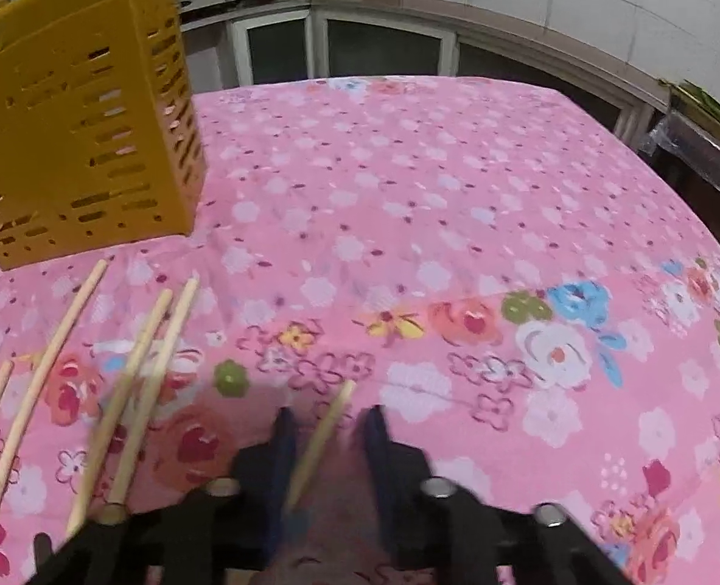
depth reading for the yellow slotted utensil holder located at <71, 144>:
12.9 centimeters
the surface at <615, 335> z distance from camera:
15.4 centimeters
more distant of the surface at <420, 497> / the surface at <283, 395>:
The surface at <283, 395>
